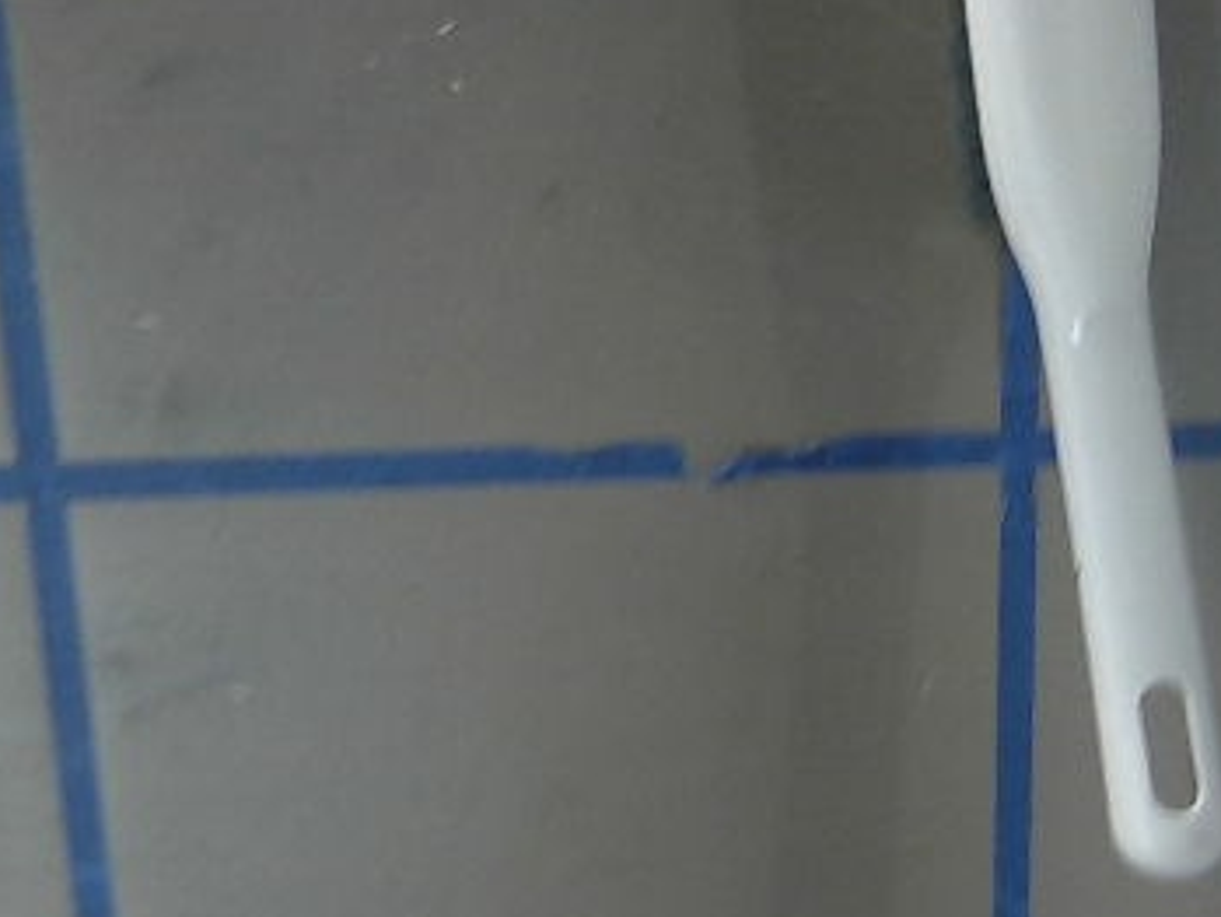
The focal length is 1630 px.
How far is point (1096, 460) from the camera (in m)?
0.34
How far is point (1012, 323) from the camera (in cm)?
40.0
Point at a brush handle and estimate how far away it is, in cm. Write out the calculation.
Location: (1152, 705)
Edge pixels: (1096, 309), (1178, 877)
Span in the image = √((1178 − 1096)² + (877 − 309)²) = 574 px
Actual span ≈ 12.0 cm
Distance from the camera = focal length × actual span / span in the image = 1630 × 12.0 / 574 = 34.1 cm
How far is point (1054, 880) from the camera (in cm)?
43.6
